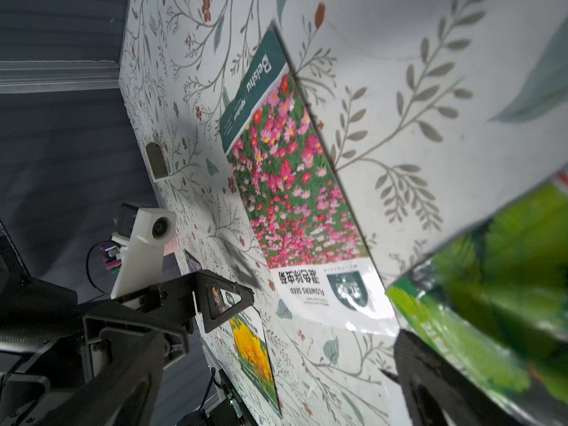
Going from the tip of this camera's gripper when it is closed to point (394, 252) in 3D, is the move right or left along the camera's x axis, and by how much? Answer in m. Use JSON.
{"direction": "right", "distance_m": 0.053}

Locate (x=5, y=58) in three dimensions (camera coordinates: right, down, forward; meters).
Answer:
(-0.557, -0.288, 0.467)

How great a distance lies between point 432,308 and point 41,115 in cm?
80.0

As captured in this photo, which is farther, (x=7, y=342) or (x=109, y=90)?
(x=109, y=90)

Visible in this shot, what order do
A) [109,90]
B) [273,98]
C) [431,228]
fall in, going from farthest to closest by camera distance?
[109,90] > [273,98] > [431,228]

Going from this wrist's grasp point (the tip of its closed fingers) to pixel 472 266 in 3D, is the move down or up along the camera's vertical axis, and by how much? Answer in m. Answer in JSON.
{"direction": "up", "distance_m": 0.031}

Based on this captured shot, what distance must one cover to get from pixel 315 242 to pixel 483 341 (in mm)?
90

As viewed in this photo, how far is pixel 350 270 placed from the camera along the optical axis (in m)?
0.141

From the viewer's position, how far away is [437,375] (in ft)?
0.239

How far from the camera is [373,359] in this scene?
149 millimetres

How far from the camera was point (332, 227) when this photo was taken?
14.2 cm

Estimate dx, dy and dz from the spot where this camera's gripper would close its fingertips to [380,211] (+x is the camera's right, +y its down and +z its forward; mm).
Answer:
(45, -50, 17)

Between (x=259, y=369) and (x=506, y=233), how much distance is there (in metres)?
0.353

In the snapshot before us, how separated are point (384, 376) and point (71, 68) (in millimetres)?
784

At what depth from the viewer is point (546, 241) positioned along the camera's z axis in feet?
0.227

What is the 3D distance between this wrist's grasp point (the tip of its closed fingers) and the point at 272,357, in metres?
0.230

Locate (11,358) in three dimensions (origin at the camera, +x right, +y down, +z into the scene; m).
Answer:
(-0.235, 0.117, 0.205)

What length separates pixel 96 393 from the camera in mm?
65

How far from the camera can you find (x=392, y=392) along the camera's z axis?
14.5 centimetres

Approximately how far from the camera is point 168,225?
242mm

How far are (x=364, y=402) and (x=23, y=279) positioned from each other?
0.951 feet

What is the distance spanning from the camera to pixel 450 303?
0.097m

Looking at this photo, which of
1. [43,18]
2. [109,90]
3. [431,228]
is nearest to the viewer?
[431,228]

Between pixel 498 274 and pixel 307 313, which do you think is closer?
pixel 498 274

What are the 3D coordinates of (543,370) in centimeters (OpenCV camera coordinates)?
(8.4, 4.7, 7.8)

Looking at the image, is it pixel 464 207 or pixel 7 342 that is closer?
pixel 464 207

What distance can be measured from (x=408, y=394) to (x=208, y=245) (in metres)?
0.330
